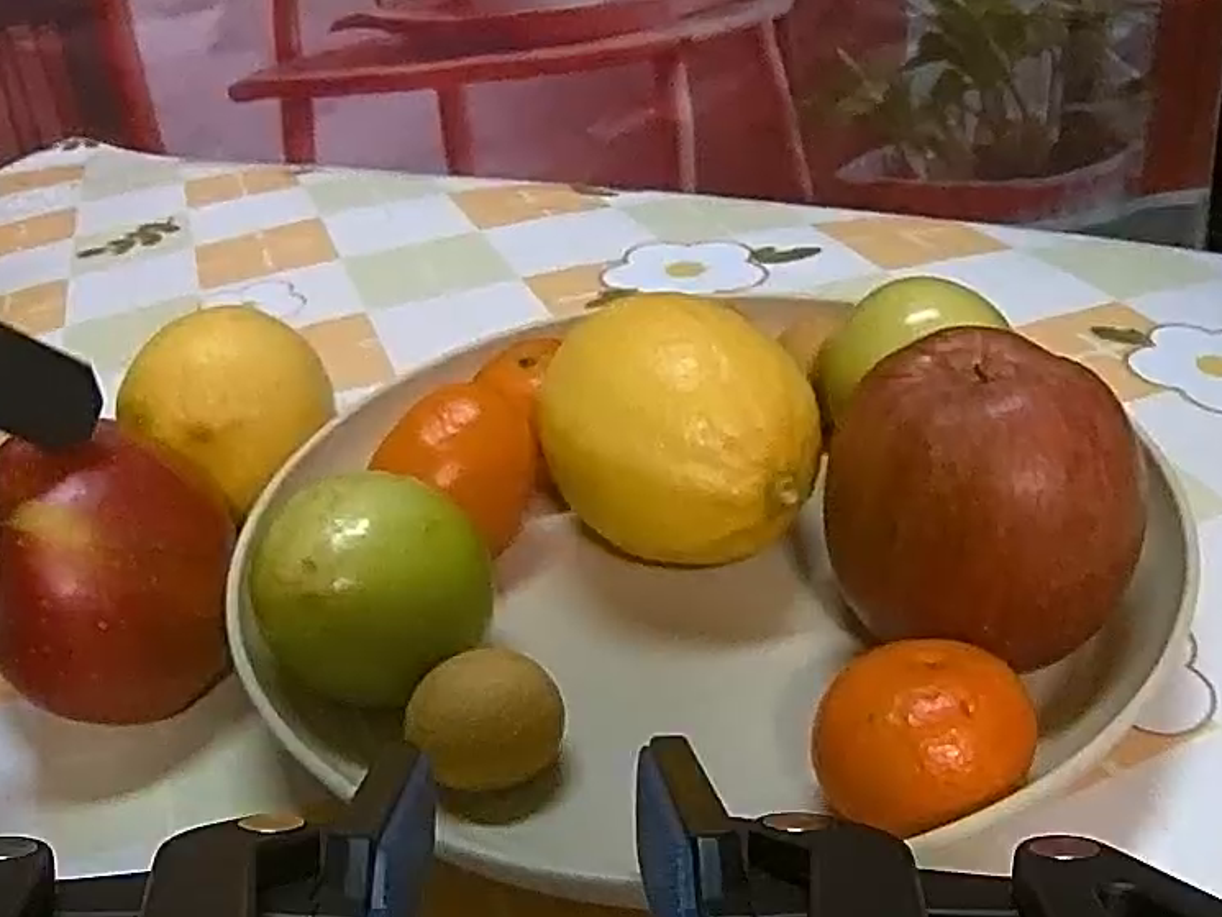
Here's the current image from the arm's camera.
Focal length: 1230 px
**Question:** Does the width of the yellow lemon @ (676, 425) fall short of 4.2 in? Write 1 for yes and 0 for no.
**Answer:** 1

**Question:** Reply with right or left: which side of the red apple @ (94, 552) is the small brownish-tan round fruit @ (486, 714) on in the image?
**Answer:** right

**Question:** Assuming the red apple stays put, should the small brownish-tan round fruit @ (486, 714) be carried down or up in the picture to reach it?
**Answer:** up

